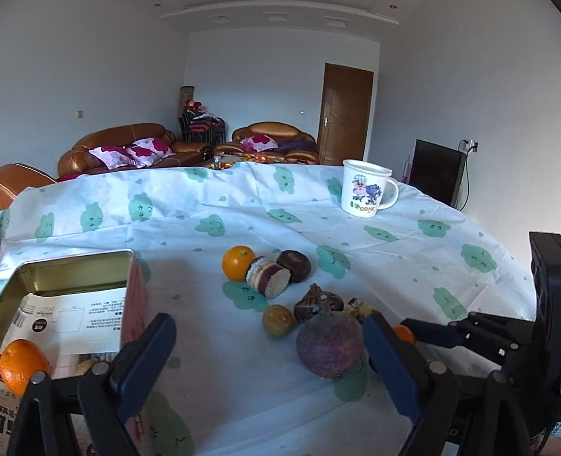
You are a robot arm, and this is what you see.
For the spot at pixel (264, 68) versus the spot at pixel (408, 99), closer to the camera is the spot at pixel (408, 99).
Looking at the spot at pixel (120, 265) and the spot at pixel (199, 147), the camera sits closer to the spot at pixel (120, 265).
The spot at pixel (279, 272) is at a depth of 23 cm.
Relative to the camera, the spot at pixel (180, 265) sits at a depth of 27 cm.
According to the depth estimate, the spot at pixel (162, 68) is 320 cm from the camera.
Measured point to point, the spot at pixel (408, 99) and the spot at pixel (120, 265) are 345 cm apart.
